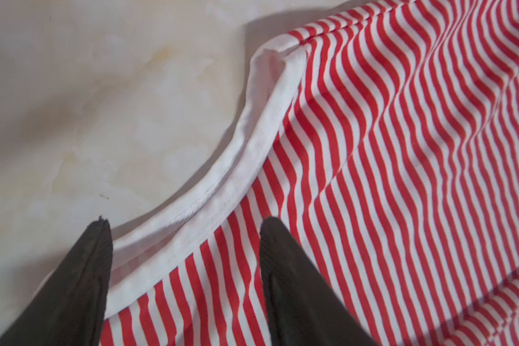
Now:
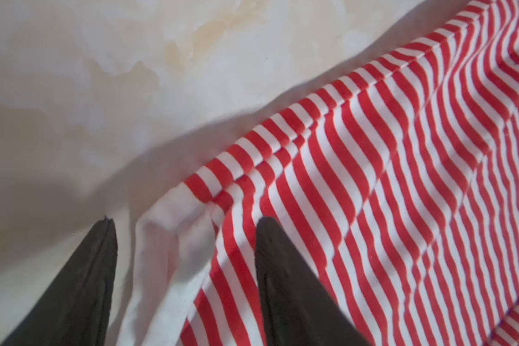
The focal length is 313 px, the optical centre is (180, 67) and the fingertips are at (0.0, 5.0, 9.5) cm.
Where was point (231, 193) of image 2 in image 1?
[316, 40]
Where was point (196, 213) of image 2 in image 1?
[297, 46]
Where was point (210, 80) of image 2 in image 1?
out of view
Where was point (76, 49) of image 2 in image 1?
out of view
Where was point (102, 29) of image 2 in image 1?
out of view
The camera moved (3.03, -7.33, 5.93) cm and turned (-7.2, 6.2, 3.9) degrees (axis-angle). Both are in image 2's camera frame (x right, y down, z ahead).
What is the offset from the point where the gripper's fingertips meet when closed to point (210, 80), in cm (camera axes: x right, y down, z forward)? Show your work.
Match in image 1: out of view, so can't triangulate
Estimated depth ≈ 11.3 cm
Right of the camera = (x − centre x) × depth ÷ focal length = (210 − 180) × 11.3 ÷ 313 = 1.1 cm
Down from the camera = (y − centre y) × depth ÷ focal length = (80 − 67) × 11.3 ÷ 313 = 0.5 cm
From the fingertips = (right, down, depth) − fingertips = (1.1, 0.5, 11.3) − (0.0, 5.0, 9.5) = (1.1, -4.5, 1.8) cm
Between the fingers? no
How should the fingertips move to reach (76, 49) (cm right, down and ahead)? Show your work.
Match in image 1: out of view, so can't triangulate
Estimated depth ≈ 9.7 cm
Right of the camera = (x − centre x) × depth ÷ focal length = (76 − 180) × 9.7 ÷ 313 = -3.2 cm
Down from the camera = (y − centre y) × depth ÷ focal length = (49 − 67) × 9.7 ÷ 313 = -0.6 cm
From the fingertips = (right, down, depth) − fingertips = (-3.2, -0.6, 9.7) − (0.0, 5.0, 9.5) = (-3.2, -5.6, 0.2) cm
Between the fingers? no
